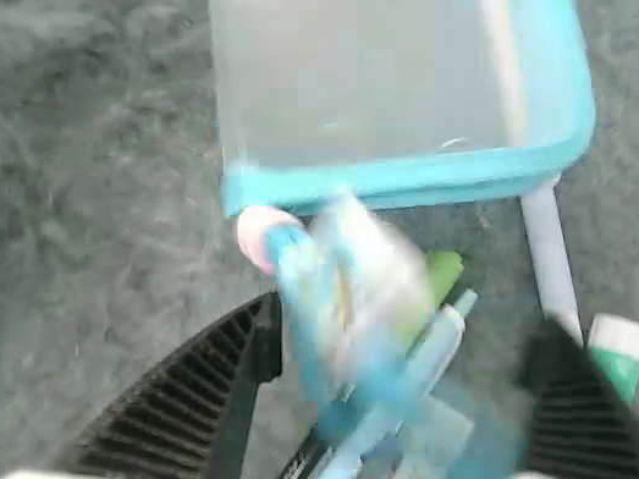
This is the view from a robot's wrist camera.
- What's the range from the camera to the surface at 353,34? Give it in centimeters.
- roughly 20.6 cm
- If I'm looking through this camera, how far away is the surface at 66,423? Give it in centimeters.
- roughly 18.7 cm
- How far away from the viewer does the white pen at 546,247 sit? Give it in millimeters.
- roughly 205 mm
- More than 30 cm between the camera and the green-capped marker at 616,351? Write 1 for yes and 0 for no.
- 0
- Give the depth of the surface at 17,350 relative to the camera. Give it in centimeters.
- roughly 18.7 cm
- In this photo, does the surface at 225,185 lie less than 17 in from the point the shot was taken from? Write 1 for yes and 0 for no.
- 1
